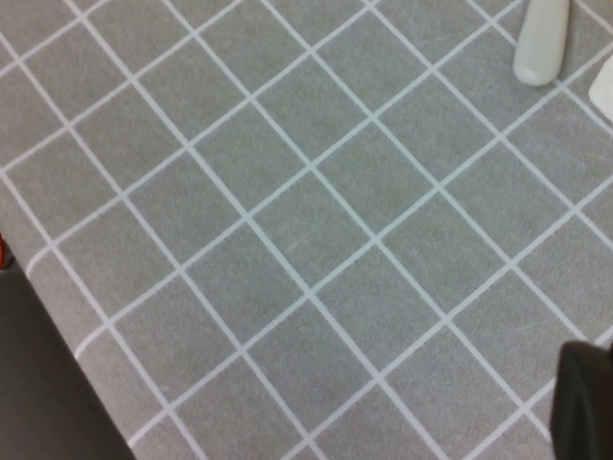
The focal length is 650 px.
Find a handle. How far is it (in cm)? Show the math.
Location: (538, 53)
Edge pixels: (528, 8), (567, 16)
Size in the image = √((567 − 528)² + (16 − 8)²) = 40 px
Physical size ≈ 1.9 cm
Depth = focal length × physical size ÷ size in the image = 650 × 1.9 ÷ 40 = 30.9 cm
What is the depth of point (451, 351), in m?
0.286
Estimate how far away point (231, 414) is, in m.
0.285
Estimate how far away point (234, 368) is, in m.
0.290
